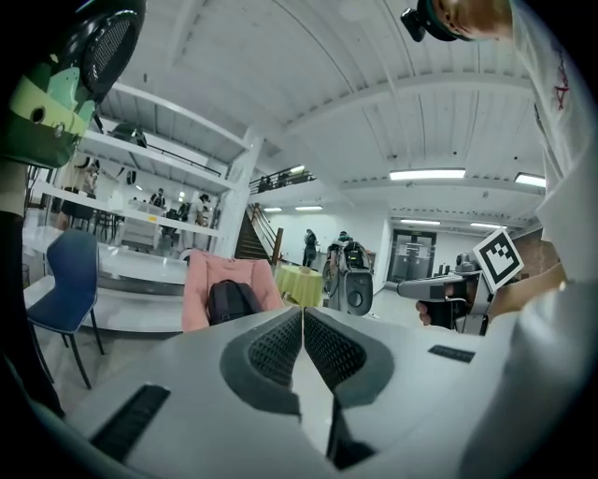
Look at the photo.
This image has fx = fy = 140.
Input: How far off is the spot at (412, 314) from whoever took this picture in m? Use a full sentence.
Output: By my estimate, the spot at (412, 314) is 2.49 meters from the camera.
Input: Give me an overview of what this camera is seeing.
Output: The view is a wide fisheye shot of a large, bright indoor hall with a white ceiling, strip lights and people in the background. Gripper fingers are in the foreground, with a dark blue chair and a pink chair holding a dark bag beyond them. A square black-and-white marker is on the right, next to what looks like another gripper device.
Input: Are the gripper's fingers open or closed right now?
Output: The gripper looks closed, with its two fingers meeting at the tips.
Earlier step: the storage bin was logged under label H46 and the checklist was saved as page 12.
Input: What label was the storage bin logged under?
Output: Label H46.
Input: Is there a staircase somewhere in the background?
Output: Yes, there is.
